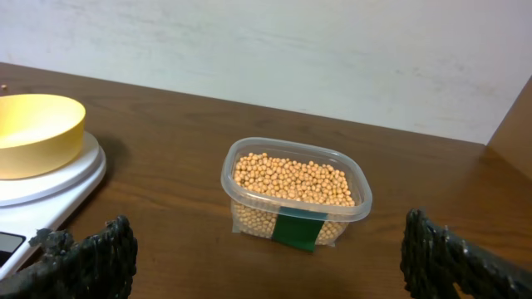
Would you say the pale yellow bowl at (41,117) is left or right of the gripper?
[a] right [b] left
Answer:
b
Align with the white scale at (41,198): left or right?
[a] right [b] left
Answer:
b
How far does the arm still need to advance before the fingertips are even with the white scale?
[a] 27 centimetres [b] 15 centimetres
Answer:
b
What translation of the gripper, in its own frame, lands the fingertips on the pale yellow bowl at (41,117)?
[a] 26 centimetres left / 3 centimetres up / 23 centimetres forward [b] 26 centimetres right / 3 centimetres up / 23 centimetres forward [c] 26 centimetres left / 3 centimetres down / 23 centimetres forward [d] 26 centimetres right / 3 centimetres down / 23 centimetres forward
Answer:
c
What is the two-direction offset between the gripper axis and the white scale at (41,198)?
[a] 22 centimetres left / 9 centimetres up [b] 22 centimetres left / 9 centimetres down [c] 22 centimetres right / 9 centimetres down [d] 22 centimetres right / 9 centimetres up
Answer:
b
